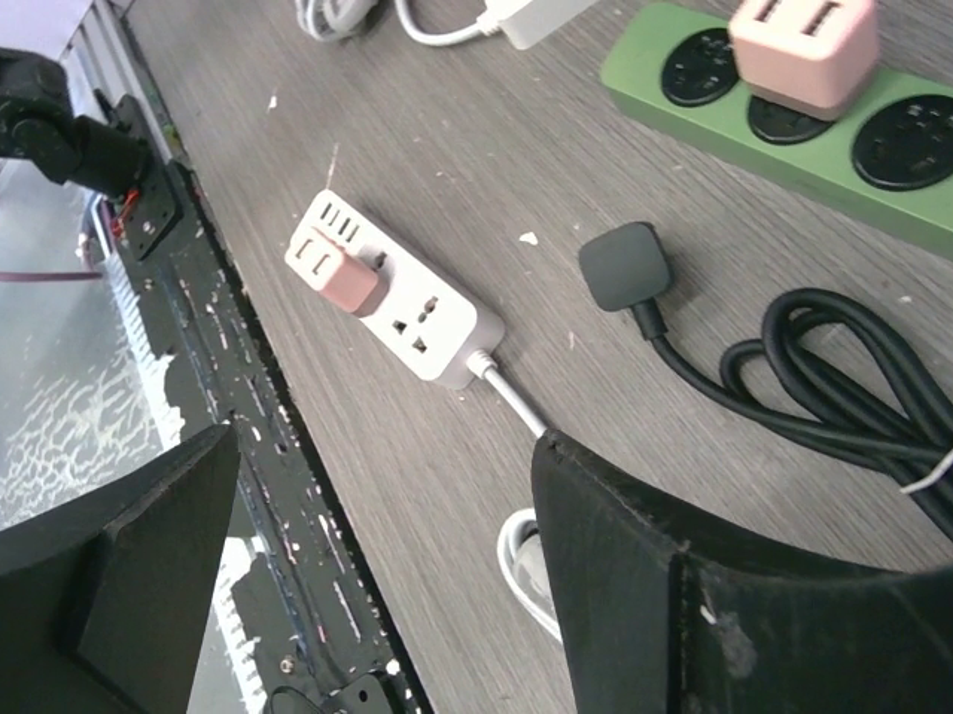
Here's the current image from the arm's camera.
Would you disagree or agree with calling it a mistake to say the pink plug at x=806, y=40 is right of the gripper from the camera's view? disagree
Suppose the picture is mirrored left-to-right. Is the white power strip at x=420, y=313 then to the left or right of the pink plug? right
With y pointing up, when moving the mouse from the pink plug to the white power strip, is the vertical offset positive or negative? negative
